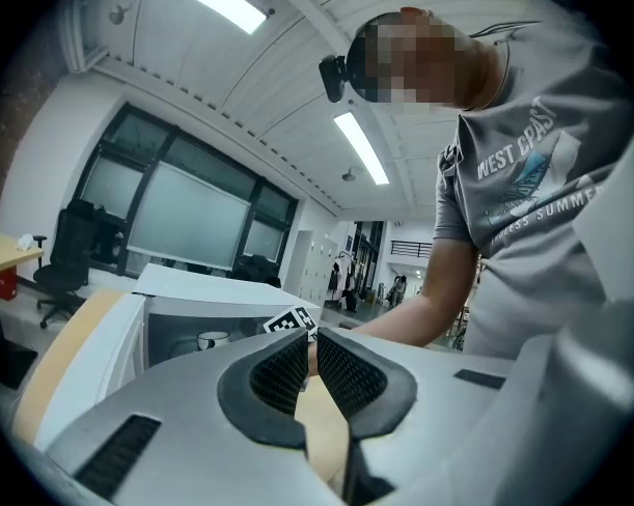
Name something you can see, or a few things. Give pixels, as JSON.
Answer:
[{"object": "cup", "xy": [213, 338]}]

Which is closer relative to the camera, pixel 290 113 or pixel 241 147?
pixel 290 113

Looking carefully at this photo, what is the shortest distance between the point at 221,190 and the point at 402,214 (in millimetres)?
3632

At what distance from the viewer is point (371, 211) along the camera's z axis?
365.8 centimetres

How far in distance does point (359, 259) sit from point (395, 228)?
1624 millimetres

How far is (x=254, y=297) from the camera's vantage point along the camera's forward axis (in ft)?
1.314

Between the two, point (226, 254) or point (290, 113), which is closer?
point (290, 113)

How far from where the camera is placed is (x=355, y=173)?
2590 millimetres

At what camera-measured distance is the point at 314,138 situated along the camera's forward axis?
1.971 meters

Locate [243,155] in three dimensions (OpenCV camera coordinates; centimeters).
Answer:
(-121.3, -162.2, 218.7)

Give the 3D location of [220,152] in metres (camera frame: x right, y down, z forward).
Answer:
(-1.641, -1.710, 2.139)

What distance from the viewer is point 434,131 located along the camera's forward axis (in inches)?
50.47

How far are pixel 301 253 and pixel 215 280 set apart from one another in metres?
2.522

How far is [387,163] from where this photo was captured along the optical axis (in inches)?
82.85

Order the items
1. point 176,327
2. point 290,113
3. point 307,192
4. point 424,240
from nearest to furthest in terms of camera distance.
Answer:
point 176,327
point 290,113
point 307,192
point 424,240

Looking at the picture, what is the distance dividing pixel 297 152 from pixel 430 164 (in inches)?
82.61

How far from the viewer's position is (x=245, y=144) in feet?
6.736

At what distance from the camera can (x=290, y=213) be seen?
3455 mm
